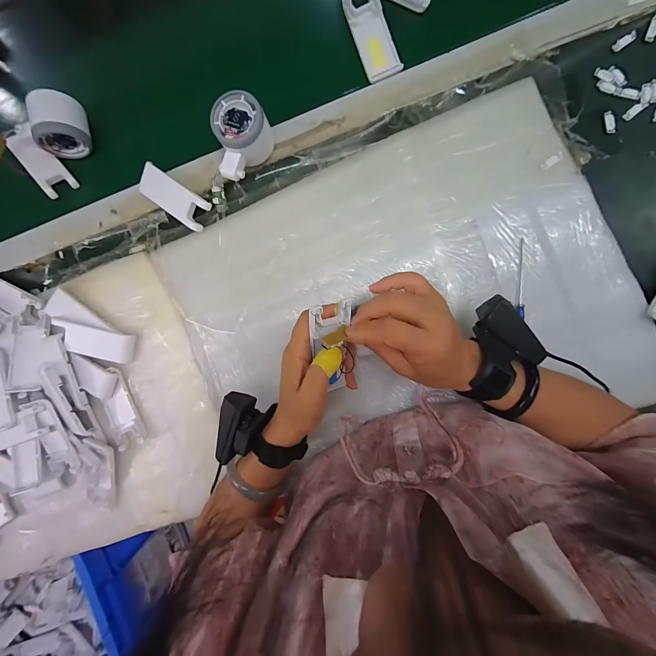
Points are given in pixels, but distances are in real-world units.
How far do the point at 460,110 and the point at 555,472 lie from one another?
375 millimetres

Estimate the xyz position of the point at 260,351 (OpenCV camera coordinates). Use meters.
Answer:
(-0.088, 0.030, 0.393)

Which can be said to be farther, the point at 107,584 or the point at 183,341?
the point at 107,584

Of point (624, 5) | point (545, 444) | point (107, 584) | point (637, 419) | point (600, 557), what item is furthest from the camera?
point (107, 584)

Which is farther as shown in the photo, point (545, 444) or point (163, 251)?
point (163, 251)

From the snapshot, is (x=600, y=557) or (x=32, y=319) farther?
(x=32, y=319)

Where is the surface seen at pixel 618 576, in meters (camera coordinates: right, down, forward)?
(0.160, 0.137, 0.171)

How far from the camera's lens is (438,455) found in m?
0.29

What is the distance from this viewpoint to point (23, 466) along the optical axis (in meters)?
0.38

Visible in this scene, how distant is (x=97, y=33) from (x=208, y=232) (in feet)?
2.08

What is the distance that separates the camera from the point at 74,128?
14.85 inches

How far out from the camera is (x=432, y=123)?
351 millimetres

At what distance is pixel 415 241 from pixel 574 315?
0.640 feet

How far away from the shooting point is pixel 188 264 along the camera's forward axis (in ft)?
1.29

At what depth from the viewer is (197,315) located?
39.6 cm

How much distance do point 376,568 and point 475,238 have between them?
1.099ft

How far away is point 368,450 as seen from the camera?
12.74 inches

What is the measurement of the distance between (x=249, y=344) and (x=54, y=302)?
0.26 metres

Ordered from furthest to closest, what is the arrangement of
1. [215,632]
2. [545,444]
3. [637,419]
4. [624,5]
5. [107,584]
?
[107,584], [624,5], [637,419], [545,444], [215,632]

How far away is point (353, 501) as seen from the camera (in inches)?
11.05

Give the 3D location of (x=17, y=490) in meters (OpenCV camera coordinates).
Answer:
(-0.381, 0.200, 0.371)

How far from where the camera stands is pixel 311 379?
263 millimetres

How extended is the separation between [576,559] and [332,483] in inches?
7.23
